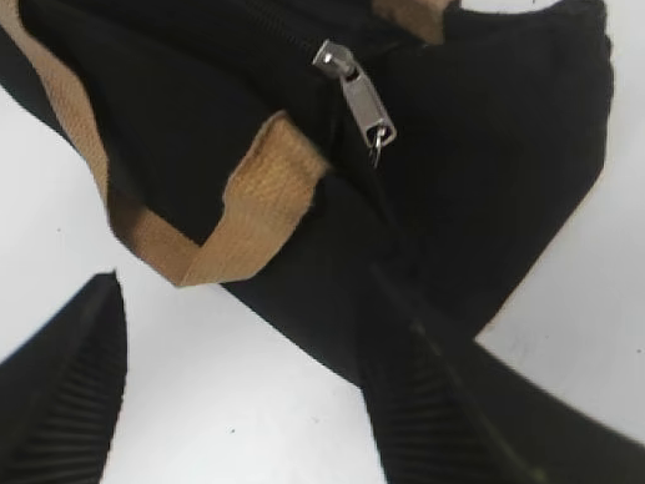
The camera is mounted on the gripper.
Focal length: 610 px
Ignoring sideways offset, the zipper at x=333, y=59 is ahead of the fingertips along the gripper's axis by 6.4 centimeters.
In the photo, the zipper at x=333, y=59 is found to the right of the gripper.
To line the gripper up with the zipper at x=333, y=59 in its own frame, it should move 2.6 centimeters right and 3.8 centimeters up.
